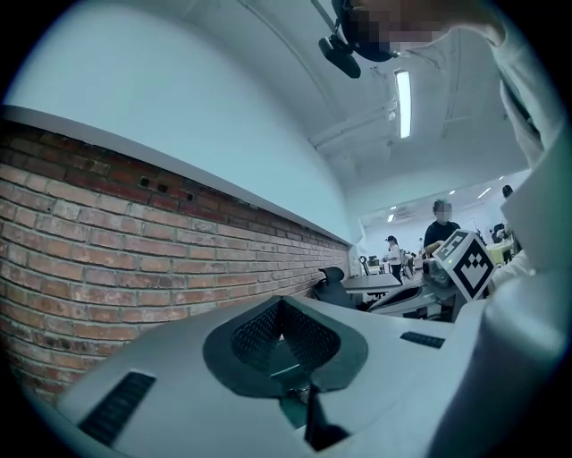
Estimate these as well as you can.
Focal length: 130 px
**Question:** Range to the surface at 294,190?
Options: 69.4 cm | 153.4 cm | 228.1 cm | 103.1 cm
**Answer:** 103.1 cm

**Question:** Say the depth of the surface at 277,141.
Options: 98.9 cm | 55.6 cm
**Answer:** 98.9 cm

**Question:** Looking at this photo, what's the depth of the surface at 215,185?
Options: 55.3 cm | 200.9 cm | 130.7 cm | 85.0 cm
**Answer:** 55.3 cm

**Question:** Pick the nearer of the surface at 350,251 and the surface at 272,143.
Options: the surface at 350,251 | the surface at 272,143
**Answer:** the surface at 272,143

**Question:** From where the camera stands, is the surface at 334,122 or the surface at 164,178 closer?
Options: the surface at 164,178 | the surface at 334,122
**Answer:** the surface at 164,178

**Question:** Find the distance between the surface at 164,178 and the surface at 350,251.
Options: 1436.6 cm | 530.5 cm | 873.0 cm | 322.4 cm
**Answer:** 322.4 cm

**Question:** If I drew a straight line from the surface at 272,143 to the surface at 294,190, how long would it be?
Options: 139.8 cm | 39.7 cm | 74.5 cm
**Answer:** 39.7 cm

